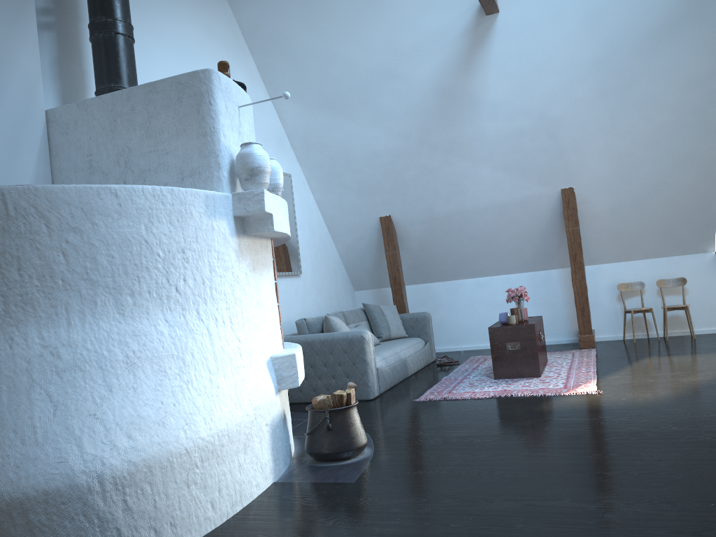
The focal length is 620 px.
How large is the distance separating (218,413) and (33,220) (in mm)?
1181

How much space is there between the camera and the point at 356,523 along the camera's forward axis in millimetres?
2638

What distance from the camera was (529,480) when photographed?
2.93 m

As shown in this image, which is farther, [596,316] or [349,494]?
[596,316]

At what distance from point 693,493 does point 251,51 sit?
593cm

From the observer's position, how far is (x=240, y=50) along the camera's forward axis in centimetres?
659

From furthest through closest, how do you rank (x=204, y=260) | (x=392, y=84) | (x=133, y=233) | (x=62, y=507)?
(x=392, y=84) → (x=204, y=260) → (x=133, y=233) → (x=62, y=507)

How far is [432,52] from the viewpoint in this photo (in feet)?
21.0

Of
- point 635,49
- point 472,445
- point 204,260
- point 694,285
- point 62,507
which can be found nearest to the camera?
point 62,507

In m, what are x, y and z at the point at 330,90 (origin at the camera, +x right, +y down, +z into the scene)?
(-0.31, -1.98, 6.90)

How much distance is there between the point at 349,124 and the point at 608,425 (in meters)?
4.57

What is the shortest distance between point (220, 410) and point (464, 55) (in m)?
4.77

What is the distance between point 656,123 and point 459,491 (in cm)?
507

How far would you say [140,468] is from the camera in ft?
8.05

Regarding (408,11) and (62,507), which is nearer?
(62,507)

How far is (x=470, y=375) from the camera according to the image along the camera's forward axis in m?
6.13

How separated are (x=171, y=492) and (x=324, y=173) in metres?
5.52

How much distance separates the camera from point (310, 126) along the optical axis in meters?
7.25

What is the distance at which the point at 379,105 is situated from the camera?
6898mm

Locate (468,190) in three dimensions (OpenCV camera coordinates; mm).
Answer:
(1322, -930, 7399)

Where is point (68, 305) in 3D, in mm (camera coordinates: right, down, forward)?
(-1257, 159, 2689)

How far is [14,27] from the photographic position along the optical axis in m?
3.69

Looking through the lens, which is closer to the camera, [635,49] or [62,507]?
[62,507]
